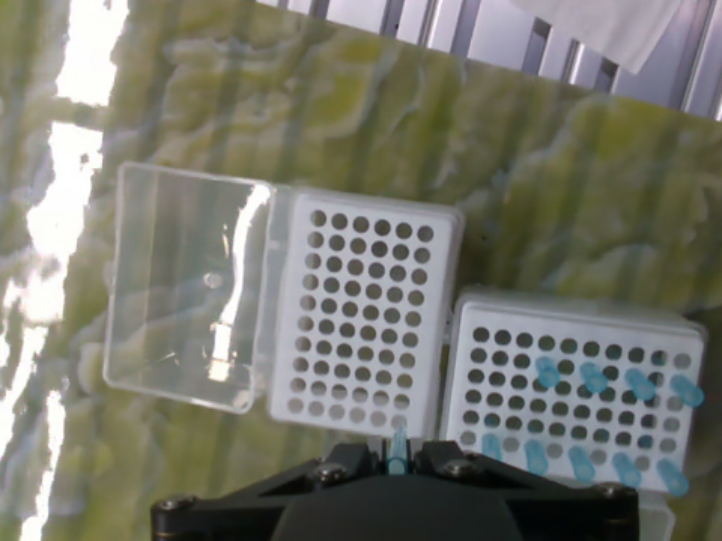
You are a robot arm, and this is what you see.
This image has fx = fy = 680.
the spot at 21,501 vs the spot at 470,158 depth delta (mm) ... 64
the spot at 470,158 ↔ the spot at 557,214 distance (mm) ... 56
the spot at 300,301 z-depth (mm) ... 330
depth of the spot at 57,101 (mm) ... 388
the spot at 557,214 camera distance (mm) ... 359
